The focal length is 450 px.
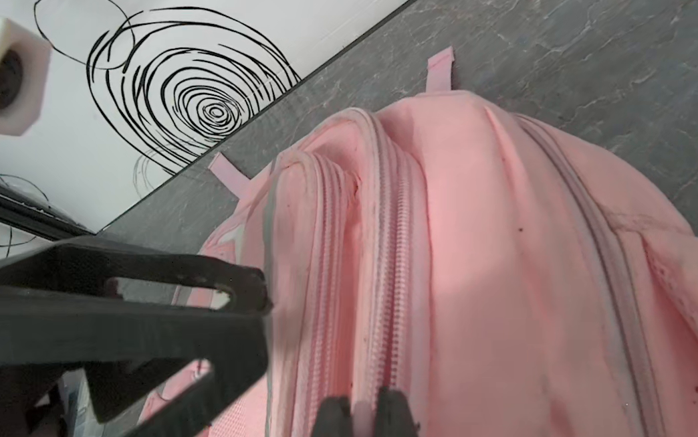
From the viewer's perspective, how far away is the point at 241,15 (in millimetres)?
539

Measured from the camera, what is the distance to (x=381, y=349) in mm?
135

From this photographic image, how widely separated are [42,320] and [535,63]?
0.337 m

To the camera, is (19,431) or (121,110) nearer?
(19,431)

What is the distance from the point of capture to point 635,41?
283 millimetres

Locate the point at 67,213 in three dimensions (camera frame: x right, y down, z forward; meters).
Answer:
(-0.540, -0.015, 0.884)

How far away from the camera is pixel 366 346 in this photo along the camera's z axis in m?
0.137

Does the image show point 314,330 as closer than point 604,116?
Yes

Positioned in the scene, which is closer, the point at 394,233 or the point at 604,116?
the point at 394,233

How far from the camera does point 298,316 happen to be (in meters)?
0.154

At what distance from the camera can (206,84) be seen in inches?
24.77

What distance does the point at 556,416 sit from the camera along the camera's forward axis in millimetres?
123

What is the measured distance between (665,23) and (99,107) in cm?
70.3

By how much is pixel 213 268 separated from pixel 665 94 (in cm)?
27.2

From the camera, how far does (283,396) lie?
15.1 cm

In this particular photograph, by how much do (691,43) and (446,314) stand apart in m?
0.255

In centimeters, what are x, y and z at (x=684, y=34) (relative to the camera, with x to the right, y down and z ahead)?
(21.0, -10.8, 26.3)

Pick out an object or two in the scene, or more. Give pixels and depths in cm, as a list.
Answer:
- zip track (388, 261): 14.3 cm
